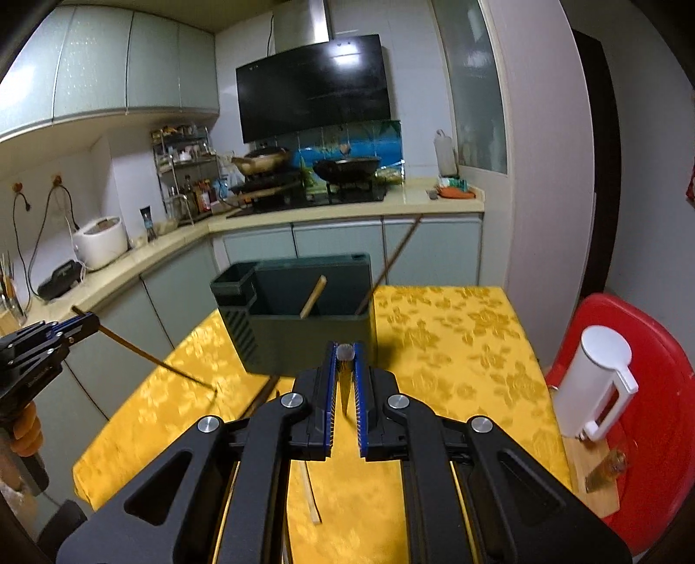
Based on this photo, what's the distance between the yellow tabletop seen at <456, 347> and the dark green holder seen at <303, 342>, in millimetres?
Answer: about 238 mm
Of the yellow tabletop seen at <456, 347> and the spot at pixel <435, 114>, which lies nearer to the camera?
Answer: the yellow tabletop seen at <456, 347>
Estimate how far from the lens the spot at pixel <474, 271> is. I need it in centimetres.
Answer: about 98.7 cm
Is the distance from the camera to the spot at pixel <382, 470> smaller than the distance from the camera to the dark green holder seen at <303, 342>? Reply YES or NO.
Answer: YES
